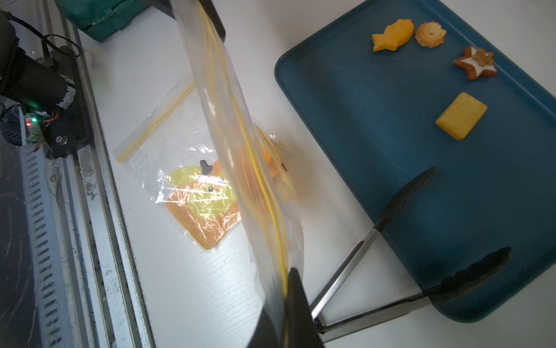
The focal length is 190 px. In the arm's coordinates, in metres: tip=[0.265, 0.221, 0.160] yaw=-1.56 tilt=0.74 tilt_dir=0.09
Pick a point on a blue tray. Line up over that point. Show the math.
Blue tray: pixel (369, 100)
Spot straight below the gripper: (292, 251)
Gap right in the image ≈ 0.110 m
Gap up in the image ≈ 0.185 m
Image right, in the arm's axes = (cos(yaw), sin(yaw)) = (cos(-1.56), sin(-1.56)) = (0.011, -1.000)
Image up, in the arm's axes = (-sin(yaw), cos(yaw)) = (1.000, 0.011)
Move = gap right × image right + gap up × image up = 0.110 × (0.011, -1.000) + 0.185 × (1.000, 0.011) = (0.186, -0.108) m
Target = tip + move = (0.265, 0.221) + (0.186, -0.108) = (0.451, 0.113) m
Length of the move = √(0.186² + (-0.108)²) = 0.215 m
Lined up before the move (within 0.02 m)? 0.215 ≥ 0.02, so no
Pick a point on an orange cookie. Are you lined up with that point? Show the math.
Orange cookie: pixel (429, 34)
Spot straight below the gripper: (292, 251)
Gap right in the image ≈ 0.200 m
Gap up in the image ≈ 0.277 m
Image right, in the arm's axes = (cos(yaw), sin(yaw)) = (cos(-1.56), sin(-1.56)) = (0.011, -1.000)
Image up, in the arm's axes = (-sin(yaw), cos(yaw)) = (1.000, 0.011)
Move = gap right × image right + gap up × image up = 0.200 × (0.011, -1.000) + 0.277 × (1.000, 0.011) = (0.279, -0.197) m
Target = tip + move = (0.265, 0.221) + (0.279, -0.197) = (0.544, 0.024) m
Length of the move = √(0.279² + (-0.197)²) = 0.342 m
Lined up (within 0.02 m)? 0.342 ≥ 0.02, so no
